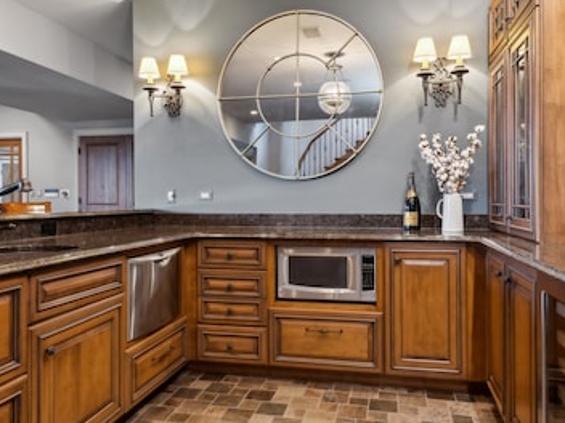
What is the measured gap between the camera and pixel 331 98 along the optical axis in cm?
341

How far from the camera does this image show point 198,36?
12.0 feet

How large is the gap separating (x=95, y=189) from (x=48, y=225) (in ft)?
15.8

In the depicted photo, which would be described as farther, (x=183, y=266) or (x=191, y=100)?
(x=191, y=100)

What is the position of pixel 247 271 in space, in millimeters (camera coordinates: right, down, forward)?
(-214, 374, 2945)

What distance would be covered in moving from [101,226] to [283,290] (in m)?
1.30

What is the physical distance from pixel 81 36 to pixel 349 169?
3.24 m

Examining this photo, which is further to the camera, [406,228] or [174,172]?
[174,172]

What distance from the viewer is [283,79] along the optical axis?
350 cm

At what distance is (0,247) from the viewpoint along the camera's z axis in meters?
2.24

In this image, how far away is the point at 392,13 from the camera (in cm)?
332

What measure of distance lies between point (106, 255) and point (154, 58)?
214 centimetres

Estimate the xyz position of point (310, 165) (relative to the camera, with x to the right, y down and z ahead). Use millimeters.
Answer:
(209, -340, 3473)

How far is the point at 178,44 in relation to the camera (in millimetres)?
3704

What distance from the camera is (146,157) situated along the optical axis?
12.4ft

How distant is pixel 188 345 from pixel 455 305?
164 cm

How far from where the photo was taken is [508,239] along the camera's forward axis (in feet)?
7.81

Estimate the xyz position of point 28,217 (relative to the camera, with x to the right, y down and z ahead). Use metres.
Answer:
(-1.32, 0.03, 2.46)

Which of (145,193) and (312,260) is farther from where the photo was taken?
(145,193)

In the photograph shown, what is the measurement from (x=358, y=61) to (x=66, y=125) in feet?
17.9

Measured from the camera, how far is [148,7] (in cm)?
375
